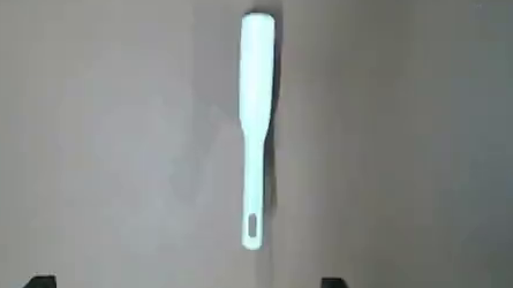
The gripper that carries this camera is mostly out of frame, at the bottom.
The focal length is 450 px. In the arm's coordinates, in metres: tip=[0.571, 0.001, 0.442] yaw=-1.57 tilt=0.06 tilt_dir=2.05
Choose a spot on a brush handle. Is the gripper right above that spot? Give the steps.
Brush handle: pixel (253, 213)
Where the gripper would land: (231, 127)
Offset right in the image ≈ 0.027 m
Offset up in the image ≈ -0.096 m
Image right, in the arm's axes = (cos(yaw), sin(yaw)) = (cos(-1.57), sin(-1.57)) = (0.001, -1.000)
Image up, in the arm's axes = (-sin(yaw), cos(yaw)) = (1.000, 0.001)
Move = offset right × image right + offset up × image up = 0.027 × (0.001, -1.000) + (-0.096) × (1.000, 0.001) = (-0.096, -0.027) m
Goal = tip + move = (0.571, 0.001) + (-0.096, -0.027) = (0.475, -0.026) m
Length of the move = √((-0.096)² + (-0.027)²) = 0.100 m
Lined up (within 0.02 m)? 0.100 ≥ 0.02, so no
